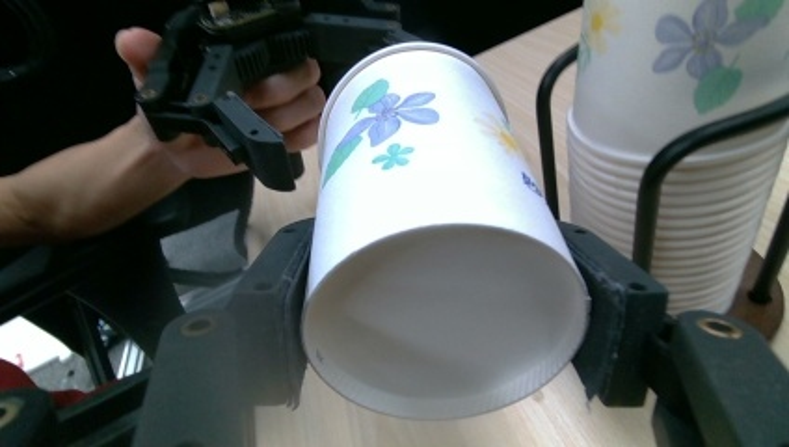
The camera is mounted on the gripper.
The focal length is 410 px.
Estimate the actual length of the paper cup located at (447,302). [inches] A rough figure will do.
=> 3
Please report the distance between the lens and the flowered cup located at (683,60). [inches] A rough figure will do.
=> 5
